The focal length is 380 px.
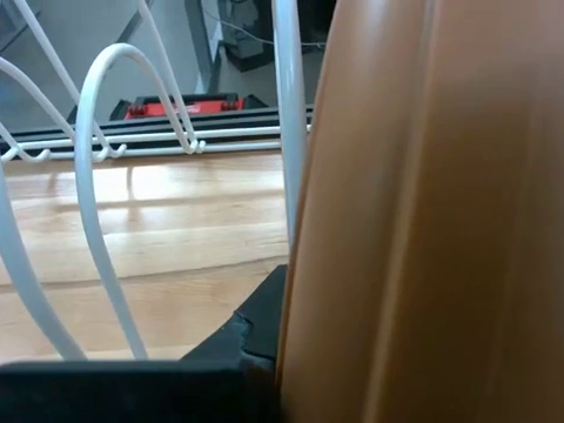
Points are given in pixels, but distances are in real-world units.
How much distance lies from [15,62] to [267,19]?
5.444 feet

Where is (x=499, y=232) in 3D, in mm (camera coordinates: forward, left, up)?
(49, -28, -3)

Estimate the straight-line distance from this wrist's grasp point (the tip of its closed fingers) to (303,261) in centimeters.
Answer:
4.9

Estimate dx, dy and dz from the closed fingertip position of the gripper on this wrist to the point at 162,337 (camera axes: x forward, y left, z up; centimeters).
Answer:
(11.0, 7.9, -5.3)

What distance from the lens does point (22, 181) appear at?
32.0 cm

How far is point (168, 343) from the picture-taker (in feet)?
0.710

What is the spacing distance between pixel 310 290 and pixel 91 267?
0.239 metres

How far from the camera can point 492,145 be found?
0.161ft

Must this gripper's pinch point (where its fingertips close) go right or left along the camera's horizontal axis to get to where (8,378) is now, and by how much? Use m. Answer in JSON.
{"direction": "left", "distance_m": 0.034}

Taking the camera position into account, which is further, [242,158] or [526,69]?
[242,158]

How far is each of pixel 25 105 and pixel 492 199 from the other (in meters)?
2.501

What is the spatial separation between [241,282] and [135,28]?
2.858 m

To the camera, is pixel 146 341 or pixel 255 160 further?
pixel 255 160

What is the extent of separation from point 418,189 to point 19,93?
2643 millimetres

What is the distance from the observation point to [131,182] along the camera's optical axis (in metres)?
0.310

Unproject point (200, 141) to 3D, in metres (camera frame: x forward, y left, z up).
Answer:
(0.331, 0.071, 0.061)

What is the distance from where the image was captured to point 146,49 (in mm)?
2350

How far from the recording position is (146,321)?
0.227m

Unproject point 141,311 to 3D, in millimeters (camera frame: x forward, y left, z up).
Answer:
(231, 86, -62)

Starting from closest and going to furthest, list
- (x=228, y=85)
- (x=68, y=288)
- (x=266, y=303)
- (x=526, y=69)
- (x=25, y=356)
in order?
(x=526, y=69), (x=266, y=303), (x=25, y=356), (x=68, y=288), (x=228, y=85)

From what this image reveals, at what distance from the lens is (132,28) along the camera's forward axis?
102.23 inches

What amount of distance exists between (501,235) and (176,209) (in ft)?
0.860

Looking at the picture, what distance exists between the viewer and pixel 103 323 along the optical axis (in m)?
0.228

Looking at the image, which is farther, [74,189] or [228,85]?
[228,85]

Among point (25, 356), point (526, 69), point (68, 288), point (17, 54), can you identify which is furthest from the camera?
point (17, 54)

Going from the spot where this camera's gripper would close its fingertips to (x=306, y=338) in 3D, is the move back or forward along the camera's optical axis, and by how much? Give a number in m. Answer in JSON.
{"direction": "back", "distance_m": 0.049}

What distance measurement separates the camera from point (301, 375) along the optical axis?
0.061 meters
